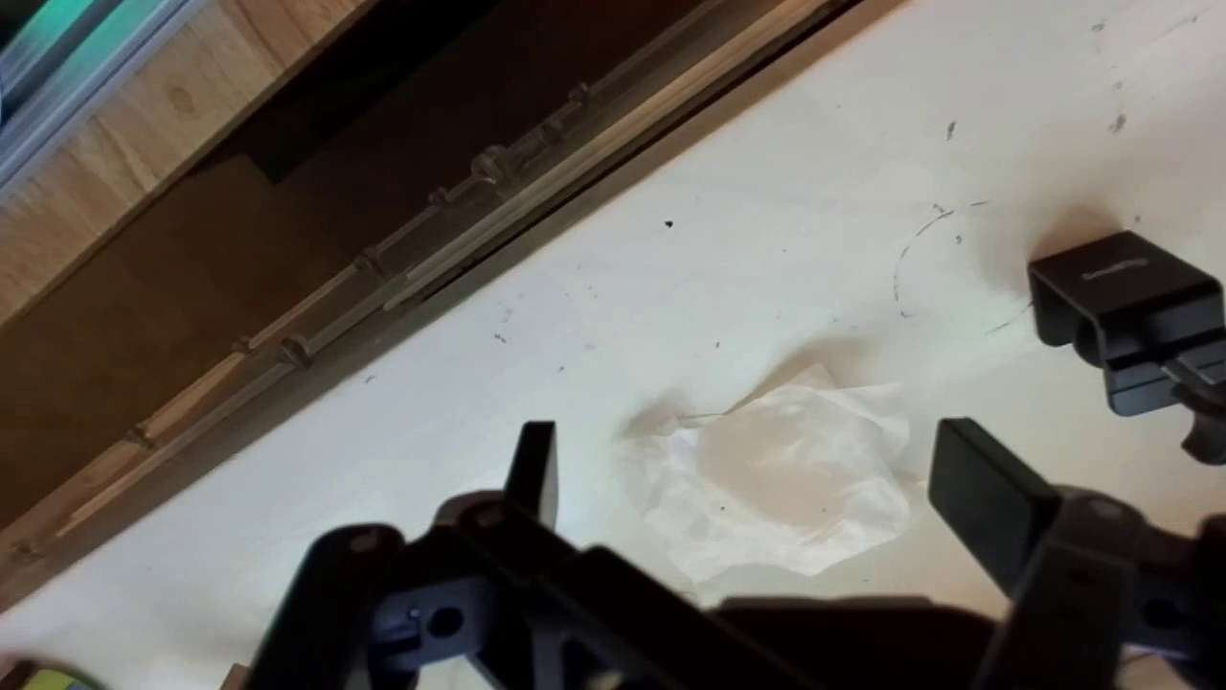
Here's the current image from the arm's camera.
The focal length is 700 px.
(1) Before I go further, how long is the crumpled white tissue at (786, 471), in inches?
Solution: 6.0 in
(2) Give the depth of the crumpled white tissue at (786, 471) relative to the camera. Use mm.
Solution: 387 mm
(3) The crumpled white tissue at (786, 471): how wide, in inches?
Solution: 3.9 in
